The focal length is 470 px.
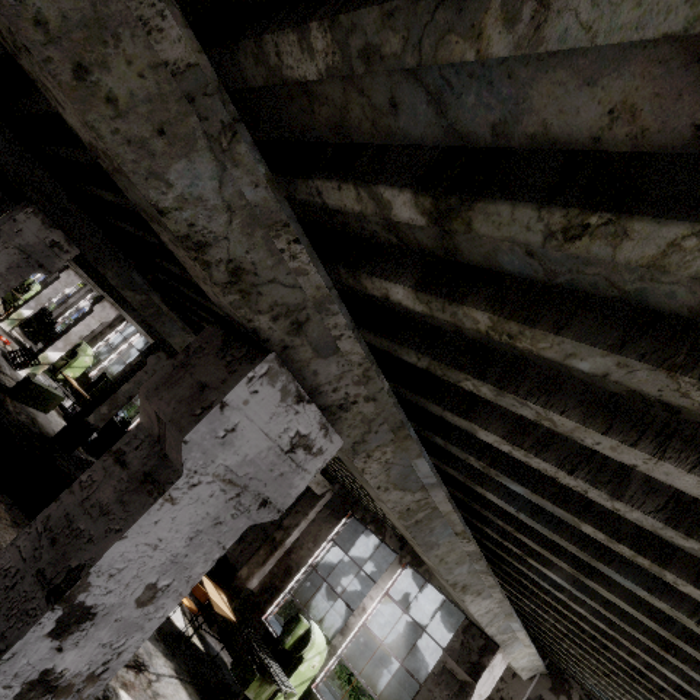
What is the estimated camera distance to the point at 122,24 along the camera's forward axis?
1384mm

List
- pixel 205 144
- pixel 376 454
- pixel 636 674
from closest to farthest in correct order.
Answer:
pixel 205 144
pixel 376 454
pixel 636 674

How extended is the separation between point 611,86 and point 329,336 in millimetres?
1576

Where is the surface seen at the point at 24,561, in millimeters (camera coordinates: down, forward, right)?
(918, 2064, -1427)

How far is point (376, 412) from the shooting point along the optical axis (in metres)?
2.81

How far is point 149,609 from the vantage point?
7.05 feet

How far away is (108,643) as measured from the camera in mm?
2065

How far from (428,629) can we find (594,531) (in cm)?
1902

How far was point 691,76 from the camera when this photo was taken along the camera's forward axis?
0.93 meters

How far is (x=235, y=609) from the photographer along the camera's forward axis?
11.5m

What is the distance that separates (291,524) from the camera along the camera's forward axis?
12213 millimetres

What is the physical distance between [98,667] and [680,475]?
250 cm

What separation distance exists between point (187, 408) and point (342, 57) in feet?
4.97

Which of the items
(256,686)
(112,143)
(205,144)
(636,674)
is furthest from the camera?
(256,686)

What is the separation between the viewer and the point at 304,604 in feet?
69.7

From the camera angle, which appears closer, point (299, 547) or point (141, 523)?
point (141, 523)

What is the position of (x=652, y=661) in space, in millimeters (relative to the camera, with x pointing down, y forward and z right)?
(2461, 3740, 2398)

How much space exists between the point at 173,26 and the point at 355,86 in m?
0.59

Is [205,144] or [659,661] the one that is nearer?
[205,144]

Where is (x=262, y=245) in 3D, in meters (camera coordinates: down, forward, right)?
(-0.44, 1.95, -0.37)

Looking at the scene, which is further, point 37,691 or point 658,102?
point 37,691

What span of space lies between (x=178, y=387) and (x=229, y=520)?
2.27 ft

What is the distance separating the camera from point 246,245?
192 centimetres
